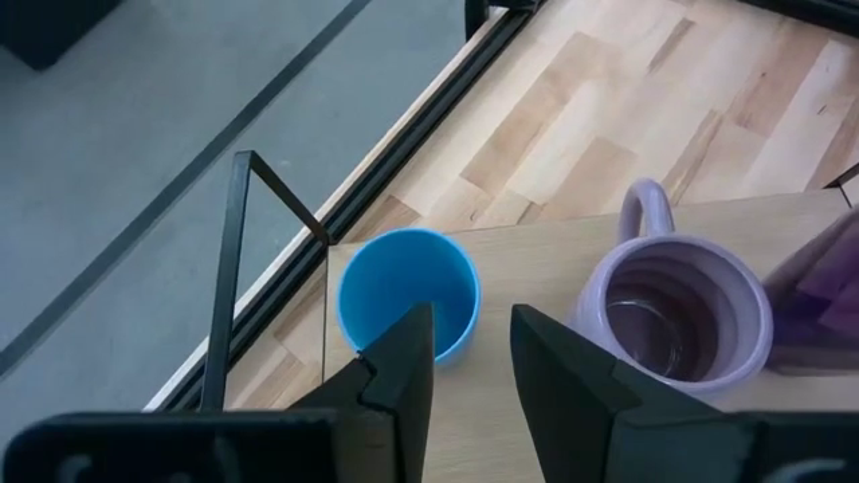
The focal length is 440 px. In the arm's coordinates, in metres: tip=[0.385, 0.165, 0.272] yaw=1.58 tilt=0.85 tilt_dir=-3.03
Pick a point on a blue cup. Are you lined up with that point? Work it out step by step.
Blue cup: at (407, 290)
Going straight down, the gripper lands at: (485, 420)
Offset right in the image: about -0.050 m
Offset up in the image: about 0.082 m
Image right, in the arm's axes = (cos(yaw), sin(yaw)) = (cos(1.58), sin(1.58)) = (-0.009, 1.000)
Image up, in the arm's axes = (-sin(yaw), cos(yaw)) = (-1.000, -0.009)
Move = offset right * image right + offset up * image up = -0.050 * (-0.009, 1.000) + 0.082 * (-1.000, -0.009) = (-0.082, -0.051) m
Goal = tip + move = (0.385, 0.165) + (-0.082, -0.051) = (0.303, 0.114) m
Length of the move = sqrt((-0.082)^2 + (-0.051)^2) = 0.097 m
Lined up (within 0.02 m)? 0.097 >= 0.02, so no
